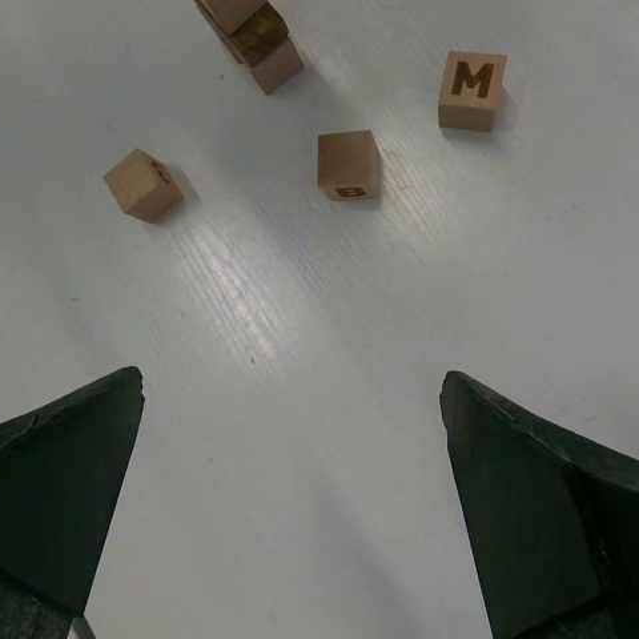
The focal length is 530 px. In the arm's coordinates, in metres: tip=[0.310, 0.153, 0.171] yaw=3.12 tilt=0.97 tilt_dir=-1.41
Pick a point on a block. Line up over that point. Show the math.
Block: pixel (471, 92)
Spot straight below the gripper: (372, 367)
Error right in the image ≈ 0.056 m
Error up in the image ≈ 0.142 m
Image right, in the arm's axes = (cos(yaw), sin(yaw)) = (cos(3.12), sin(3.12)) = (-1.000, 0.022)
Image up, in the arm's axes = (-sin(yaw), cos(yaw)) = (-0.022, -1.000)
Move = error right · image right + error up · image up = 0.056 · (-1.000, 0.022) + 0.142 · (-0.022, -1.000) = (-0.059, -0.141) m
Goal = tip + move = (0.310, 0.153) + (-0.059, -0.141) = (0.251, 0.012) m
Distance to move = √((-0.059)² + (-0.141)²) = 0.153 m
Already lined up (within 0.02 m)? 0.153 ≥ 0.02, so no
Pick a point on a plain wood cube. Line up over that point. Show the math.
Plain wood cube: pixel (349, 159)
Spot straight below the gripper: (372, 367)
Error right in the image ≈ -0.008 m
Error up in the image ≈ 0.113 m
Image right, in the arm's axes = (cos(yaw), sin(yaw)) = (cos(3.12), sin(3.12)) = (-1.000, 0.022)
Image up, in the arm's axes = (-sin(yaw), cos(yaw)) = (-0.022, -1.000)
Move = error right · image right + error up · image up = -0.008 · (-1.000, 0.022) + 0.113 · (-0.022, -1.000) = (0.006, -0.113) m
Goal = tip + move = (0.310, 0.153) + (0.006, -0.113) = (0.316, 0.040) m
Distance to move = √(0.006² + (-0.113)²) = 0.113 m
Already lined up (within 0.02 m)? 0.113 ≥ 0.02, so no
